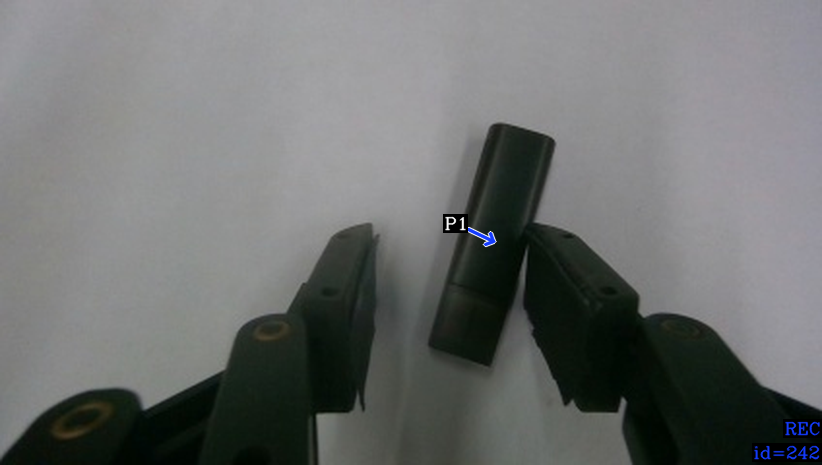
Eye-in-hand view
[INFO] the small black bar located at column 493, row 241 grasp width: 1.6 cm
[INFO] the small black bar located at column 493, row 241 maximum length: 6.1 cm
